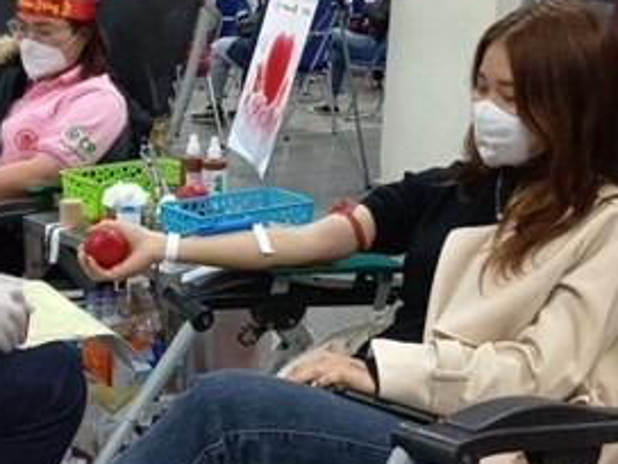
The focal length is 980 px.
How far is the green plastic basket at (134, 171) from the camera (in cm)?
196.0
